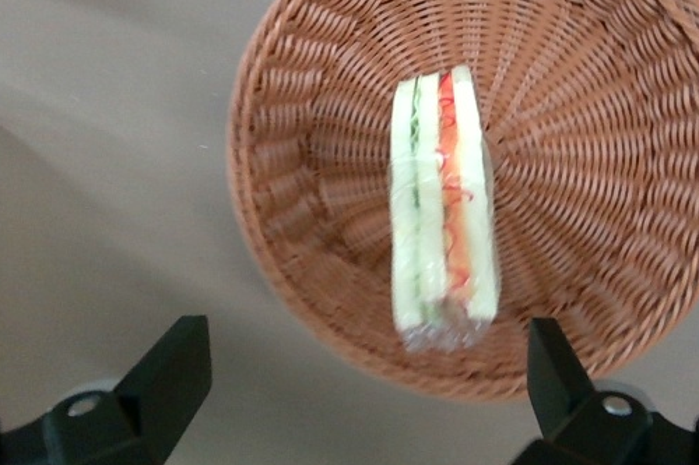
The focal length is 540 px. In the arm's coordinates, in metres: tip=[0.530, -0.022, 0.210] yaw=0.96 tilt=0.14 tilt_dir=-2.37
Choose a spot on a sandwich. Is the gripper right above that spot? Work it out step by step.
Sandwich: pixel (441, 207)
Where the gripper would land: (416, 228)
Offset right in the picture: about 0.012 m
Offset up in the picture: about 0.009 m
Picture right, in the arm's axes = (cos(yaw), sin(yaw)) = (cos(0.96), sin(0.96)) = (0.574, 0.819)
Picture up, in the arm's axes = (-sin(yaw), cos(yaw)) = (-0.819, 0.574)
Move = offset right * picture right + offset up * picture up = 0.012 * (0.574, 0.819) + 0.009 * (-0.819, 0.574) = (0.000, 0.015) m
Goal = tip + move = (0.530, -0.022) + (0.000, 0.015) = (0.530, -0.007) m
Length of the move = sqrt(0.000^2 + 0.015^2) = 0.015 m
Lined up (within 0.02 m)? 0.015 < 0.02, so yes
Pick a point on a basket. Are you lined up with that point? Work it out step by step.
Basket: pixel (620, 90)
Where the gripper would land: (416, 228)
Offset right in the picture: about 0.115 m
Offset up in the picture: about 0.064 m
Picture right, in the arm's axes = (cos(yaw), sin(yaw)) = (cos(0.96), sin(0.96)) = (0.574, 0.819)
Picture up, in the arm's axes = (-sin(yaw), cos(yaw)) = (-0.819, 0.574)
Move = offset right * picture right + offset up * picture up = 0.115 * (0.574, 0.819) + 0.064 * (-0.819, 0.574) = (0.014, 0.131) m
Goal = tip + move = (0.530, -0.022) + (0.014, 0.131) = (0.544, 0.109) m
Length of the move = sqrt(0.014^2 + 0.131^2) = 0.132 m
Lined up (within 0.02 m)? 0.132 >= 0.02, so no
